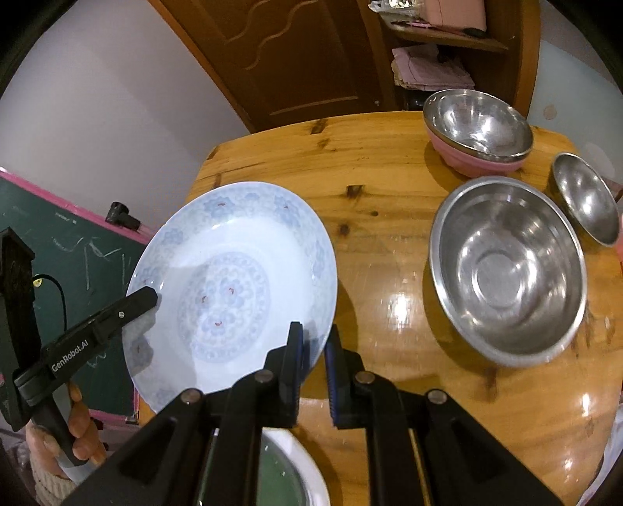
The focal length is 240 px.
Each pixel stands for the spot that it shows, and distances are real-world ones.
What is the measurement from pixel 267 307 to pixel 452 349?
15.2cm

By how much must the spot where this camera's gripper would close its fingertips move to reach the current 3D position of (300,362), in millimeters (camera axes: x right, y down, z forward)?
(-6, 3, -35)

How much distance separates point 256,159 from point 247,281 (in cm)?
24.8

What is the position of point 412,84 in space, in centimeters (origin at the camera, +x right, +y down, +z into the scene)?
(33.7, -62.1, 57.2)

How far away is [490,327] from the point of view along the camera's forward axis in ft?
0.50

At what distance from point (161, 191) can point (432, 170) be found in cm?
100.3

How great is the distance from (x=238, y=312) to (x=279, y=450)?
0.14 meters

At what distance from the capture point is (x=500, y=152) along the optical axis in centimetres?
16.5

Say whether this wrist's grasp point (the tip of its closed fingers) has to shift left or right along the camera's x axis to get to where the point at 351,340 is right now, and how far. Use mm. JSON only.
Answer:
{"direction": "right", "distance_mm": 33}

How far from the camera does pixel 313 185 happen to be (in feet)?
0.89

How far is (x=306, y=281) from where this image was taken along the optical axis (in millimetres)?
141

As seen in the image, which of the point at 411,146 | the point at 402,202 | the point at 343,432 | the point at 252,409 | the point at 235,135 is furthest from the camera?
the point at 235,135

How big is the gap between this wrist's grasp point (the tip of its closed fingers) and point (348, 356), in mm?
36

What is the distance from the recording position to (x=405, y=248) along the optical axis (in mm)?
209

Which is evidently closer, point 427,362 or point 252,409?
point 252,409

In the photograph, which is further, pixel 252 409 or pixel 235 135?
pixel 235 135

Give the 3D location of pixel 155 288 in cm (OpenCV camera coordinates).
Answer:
(-13.5, 1.7, 17.2)

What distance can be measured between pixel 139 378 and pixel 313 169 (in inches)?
11.34

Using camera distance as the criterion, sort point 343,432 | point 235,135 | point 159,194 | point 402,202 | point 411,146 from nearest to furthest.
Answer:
1. point 343,432
2. point 402,202
3. point 411,146
4. point 159,194
5. point 235,135

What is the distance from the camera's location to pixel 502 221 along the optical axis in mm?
156

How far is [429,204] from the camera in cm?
21.5

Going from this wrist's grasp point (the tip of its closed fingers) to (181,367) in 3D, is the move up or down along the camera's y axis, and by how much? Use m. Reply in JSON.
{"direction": "down", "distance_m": 0.037}

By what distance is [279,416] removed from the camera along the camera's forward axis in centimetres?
6.5

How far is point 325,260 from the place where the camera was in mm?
129

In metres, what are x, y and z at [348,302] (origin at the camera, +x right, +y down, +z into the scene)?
(0.032, 0.031, 0.210)

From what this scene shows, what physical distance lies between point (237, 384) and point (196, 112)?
1.30 m

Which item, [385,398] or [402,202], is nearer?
[385,398]
